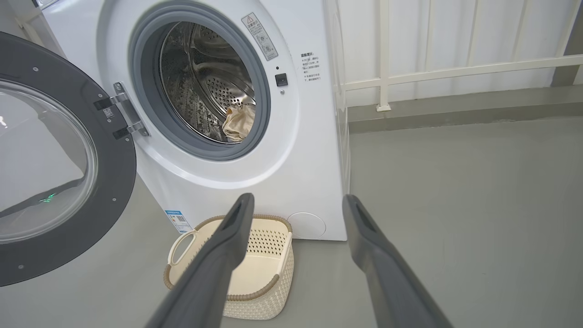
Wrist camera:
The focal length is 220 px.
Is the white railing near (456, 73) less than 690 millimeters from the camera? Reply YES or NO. NO.
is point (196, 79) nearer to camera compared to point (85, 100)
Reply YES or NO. NO.
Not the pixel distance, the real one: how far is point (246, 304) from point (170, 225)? 577 millimeters.
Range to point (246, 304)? 391 millimeters.
